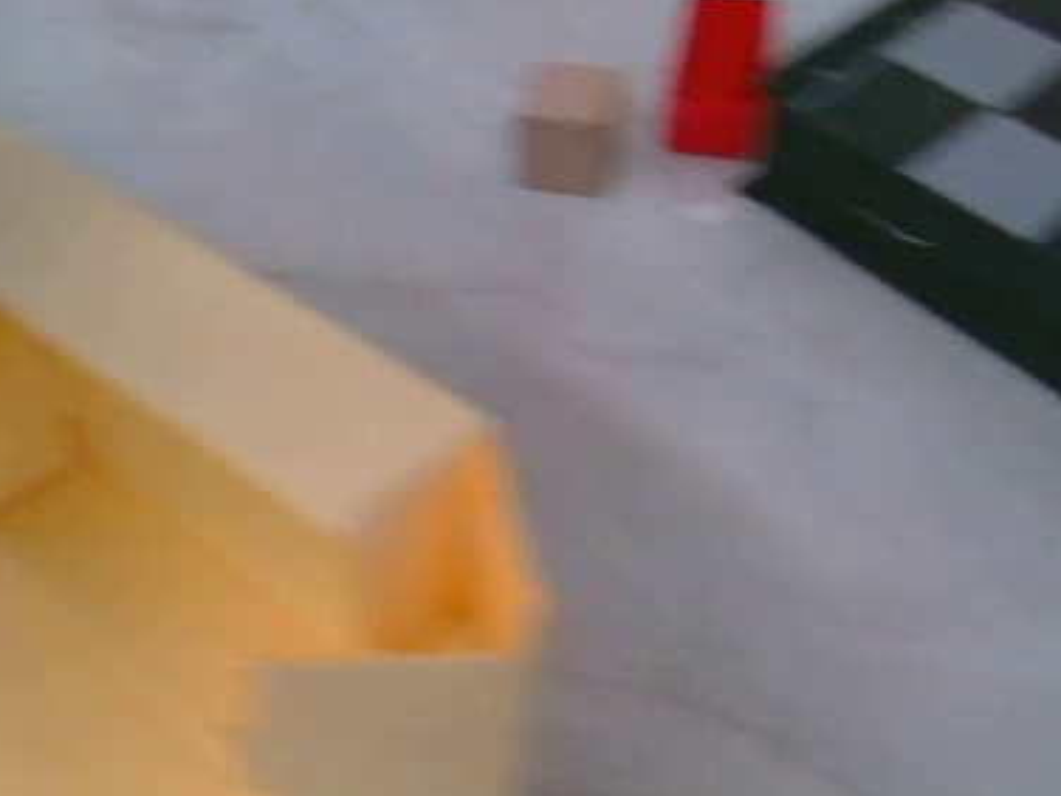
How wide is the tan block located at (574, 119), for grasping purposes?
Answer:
3.7 centimetres
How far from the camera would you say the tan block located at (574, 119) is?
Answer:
35.5 centimetres
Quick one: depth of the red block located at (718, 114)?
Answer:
36.7 centimetres
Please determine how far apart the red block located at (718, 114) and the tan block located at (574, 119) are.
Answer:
5.1 centimetres
